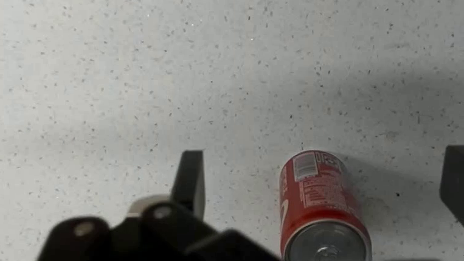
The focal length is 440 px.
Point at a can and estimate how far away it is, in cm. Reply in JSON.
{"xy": [325, 239], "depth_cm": 27.5}
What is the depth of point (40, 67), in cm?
35.8
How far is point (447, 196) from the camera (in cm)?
15.8
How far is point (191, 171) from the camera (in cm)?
14.3
